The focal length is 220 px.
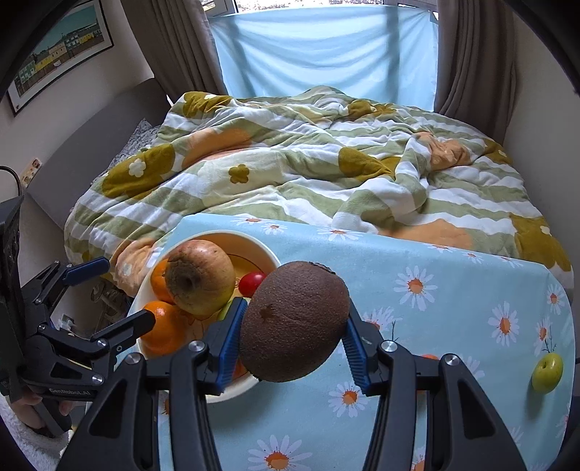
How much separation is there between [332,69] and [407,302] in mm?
1342

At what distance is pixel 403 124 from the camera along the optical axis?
2.302 ft

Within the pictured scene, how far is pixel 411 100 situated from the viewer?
3.242 ft

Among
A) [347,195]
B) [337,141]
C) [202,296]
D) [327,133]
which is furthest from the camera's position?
[327,133]

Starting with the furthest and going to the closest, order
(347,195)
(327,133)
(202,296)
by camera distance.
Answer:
(327,133)
(347,195)
(202,296)

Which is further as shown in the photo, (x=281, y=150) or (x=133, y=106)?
(x=133, y=106)

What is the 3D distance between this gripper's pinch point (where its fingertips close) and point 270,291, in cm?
3.3

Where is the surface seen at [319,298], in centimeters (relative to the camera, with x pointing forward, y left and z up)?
(9.6, -1.3, -2.2)

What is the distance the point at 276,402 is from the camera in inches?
7.20

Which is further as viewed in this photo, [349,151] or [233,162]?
[233,162]

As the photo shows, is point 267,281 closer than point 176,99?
Yes

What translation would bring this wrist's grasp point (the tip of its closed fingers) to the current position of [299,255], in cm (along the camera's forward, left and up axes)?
(14.5, -1.0, 2.7)

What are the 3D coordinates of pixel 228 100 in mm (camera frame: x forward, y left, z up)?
(757, 260, 614)

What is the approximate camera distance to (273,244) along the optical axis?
28.9 centimetres

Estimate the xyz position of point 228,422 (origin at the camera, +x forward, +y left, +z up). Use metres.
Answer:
(0.173, 0.065, -0.183)

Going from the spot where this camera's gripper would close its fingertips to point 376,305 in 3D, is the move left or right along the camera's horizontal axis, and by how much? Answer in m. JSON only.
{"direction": "right", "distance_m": 0.092}

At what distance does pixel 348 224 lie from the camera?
42.7cm

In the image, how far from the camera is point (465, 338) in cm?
17.7

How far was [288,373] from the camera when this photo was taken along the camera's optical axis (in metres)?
0.089

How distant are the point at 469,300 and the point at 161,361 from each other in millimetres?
297

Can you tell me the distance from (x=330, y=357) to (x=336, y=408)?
5.5 centimetres

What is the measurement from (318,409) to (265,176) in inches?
23.49

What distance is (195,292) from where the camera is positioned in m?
0.182

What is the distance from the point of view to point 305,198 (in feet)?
1.820

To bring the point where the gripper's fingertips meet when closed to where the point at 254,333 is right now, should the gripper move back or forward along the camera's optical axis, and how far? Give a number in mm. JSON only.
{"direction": "back", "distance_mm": 37}

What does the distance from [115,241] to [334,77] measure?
54.39 inches

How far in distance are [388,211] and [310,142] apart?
0.380m
